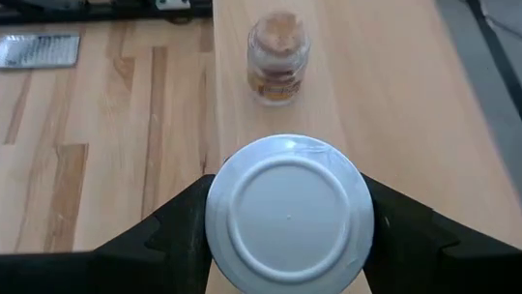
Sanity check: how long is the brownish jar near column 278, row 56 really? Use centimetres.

It's 6.5 centimetres long.

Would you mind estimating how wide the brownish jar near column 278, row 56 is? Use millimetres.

Just about 37 millimetres.

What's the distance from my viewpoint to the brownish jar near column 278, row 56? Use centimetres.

Roughly 18.7 centimetres.

